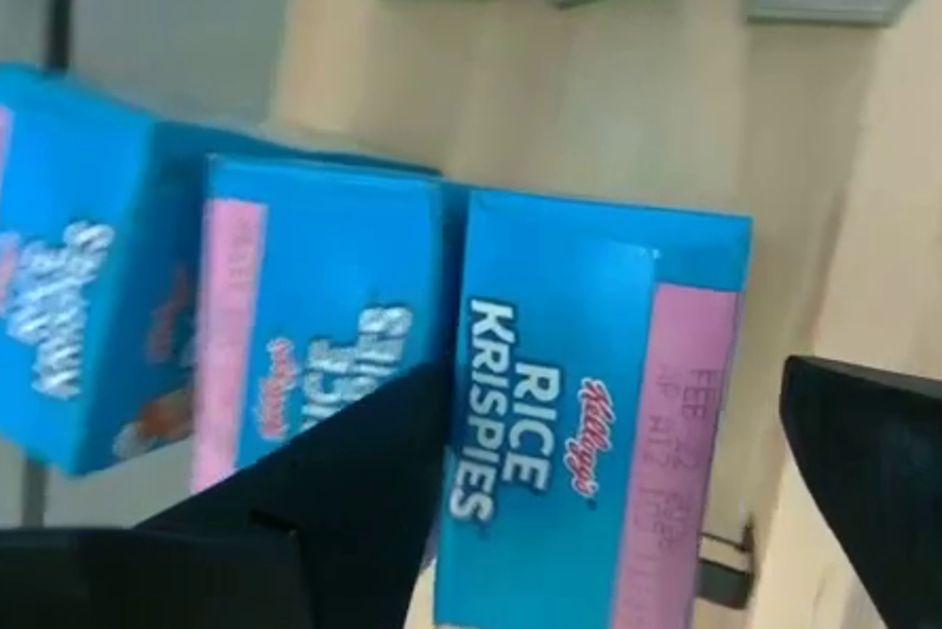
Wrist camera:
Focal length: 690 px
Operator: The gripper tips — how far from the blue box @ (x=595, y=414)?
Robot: The blue box @ (x=595, y=414) is 1.0 cm away.
